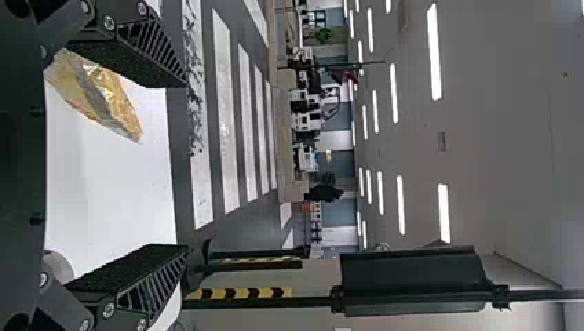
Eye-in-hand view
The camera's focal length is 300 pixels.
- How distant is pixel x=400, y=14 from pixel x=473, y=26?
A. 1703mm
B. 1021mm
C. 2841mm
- C.
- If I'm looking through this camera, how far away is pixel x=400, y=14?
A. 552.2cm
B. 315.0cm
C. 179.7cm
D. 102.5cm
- A.
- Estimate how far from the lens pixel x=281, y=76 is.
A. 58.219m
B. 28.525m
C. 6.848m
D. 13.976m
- C.
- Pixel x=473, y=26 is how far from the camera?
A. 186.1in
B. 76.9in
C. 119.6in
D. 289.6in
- C.
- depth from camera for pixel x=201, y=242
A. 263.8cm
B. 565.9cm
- A.
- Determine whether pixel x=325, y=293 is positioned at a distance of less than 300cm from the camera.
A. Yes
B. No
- A.
